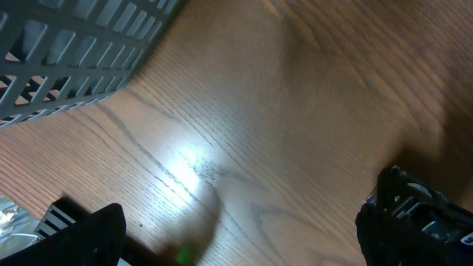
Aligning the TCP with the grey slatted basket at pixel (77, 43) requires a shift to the left.
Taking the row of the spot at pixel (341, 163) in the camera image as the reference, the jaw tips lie below it.
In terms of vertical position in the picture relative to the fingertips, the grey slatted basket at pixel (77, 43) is further up.
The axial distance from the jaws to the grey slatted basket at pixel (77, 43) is 10.5 centimeters.
